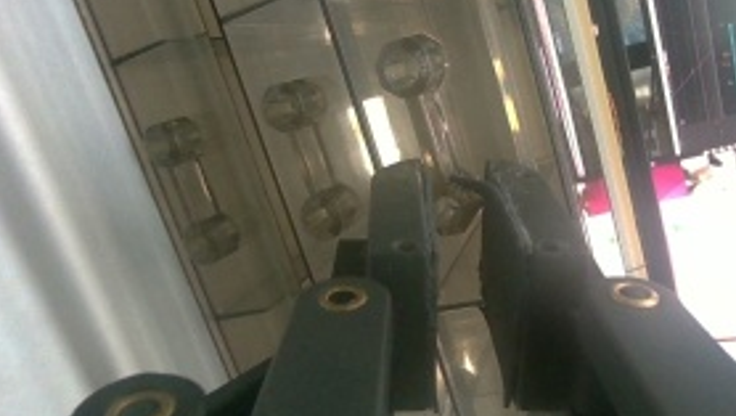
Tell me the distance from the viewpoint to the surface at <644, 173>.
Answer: From where the picture was taken, the surface at <644, 173> is about 1218 millimeters away.
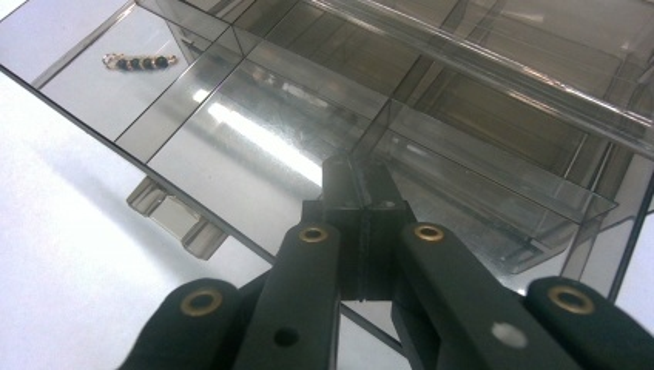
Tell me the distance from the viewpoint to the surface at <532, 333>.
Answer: From where the picture was taken, the surface at <532, 333> is about 48 millimeters away.
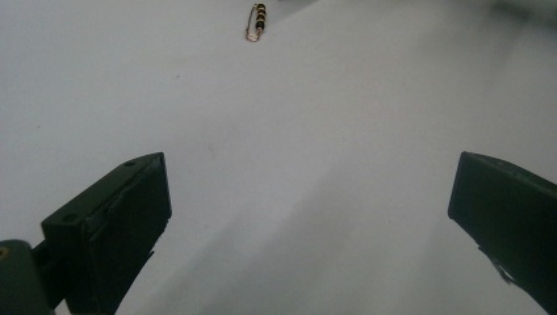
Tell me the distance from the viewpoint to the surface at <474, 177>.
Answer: From where the picture was taken, the surface at <474, 177> is about 79 millimeters away.
